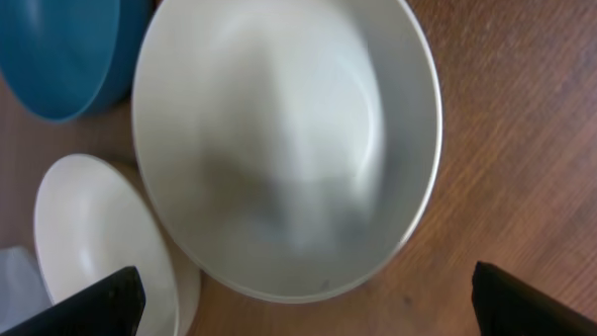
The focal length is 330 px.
[request] lateral/vertical alignment correction for the blue bowl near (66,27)
Measure in mm.
[reply] left by 238 millimetres, up by 60 millimetres
[request] From the camera, how far is the blue bowl? Measure in mm.
[reply] 327 millimetres
